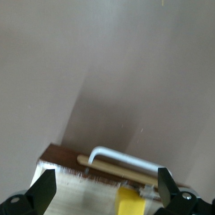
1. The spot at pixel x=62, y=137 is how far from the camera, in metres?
0.459 metres
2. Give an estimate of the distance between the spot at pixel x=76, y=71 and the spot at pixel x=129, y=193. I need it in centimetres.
29.3 centimetres
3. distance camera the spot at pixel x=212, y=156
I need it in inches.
19.1 inches
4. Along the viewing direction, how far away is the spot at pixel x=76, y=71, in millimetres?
424 millimetres
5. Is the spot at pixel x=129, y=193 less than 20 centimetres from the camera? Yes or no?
No
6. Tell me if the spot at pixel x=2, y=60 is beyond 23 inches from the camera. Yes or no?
No
